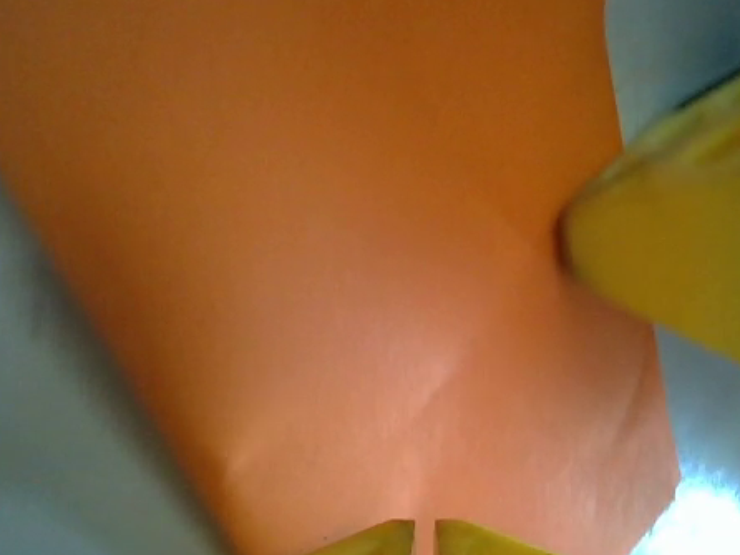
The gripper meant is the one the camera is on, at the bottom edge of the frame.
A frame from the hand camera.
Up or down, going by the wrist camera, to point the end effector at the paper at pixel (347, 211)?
Up
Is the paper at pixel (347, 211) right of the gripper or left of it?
Left
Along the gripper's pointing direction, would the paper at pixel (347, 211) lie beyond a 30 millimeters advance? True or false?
False
